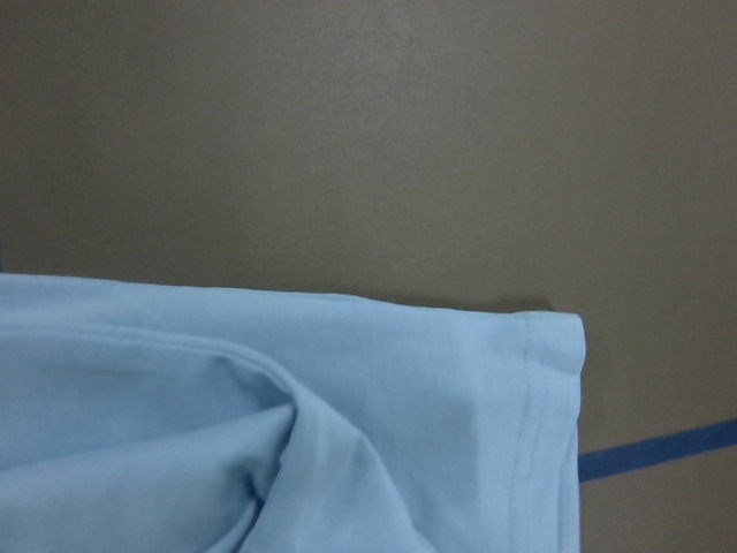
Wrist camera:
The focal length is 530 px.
Judging by eye, pixel (21, 529) is 0.149 m from the camera.
Looking through the camera, pixel (121, 513) is about 0.155 m away.
From where the picture was taken, pixel (530, 531) is about 0.184 m away.
Of pixel (377, 498) and pixel (644, 230), the more remote from the camera is pixel (644, 230).
Pixel (700, 475) lies at roughly 0.203 m from the camera.
Judging by eye, pixel (361, 47) is 0.195 m from the camera.
